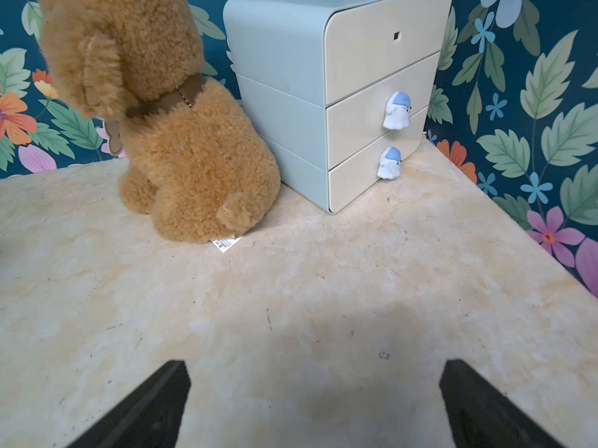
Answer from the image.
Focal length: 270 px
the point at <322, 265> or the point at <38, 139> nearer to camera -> The point at <322, 265>.
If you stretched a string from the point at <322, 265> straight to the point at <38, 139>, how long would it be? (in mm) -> 445 millimeters.
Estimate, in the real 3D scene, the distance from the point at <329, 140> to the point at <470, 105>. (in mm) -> 241 millimeters.
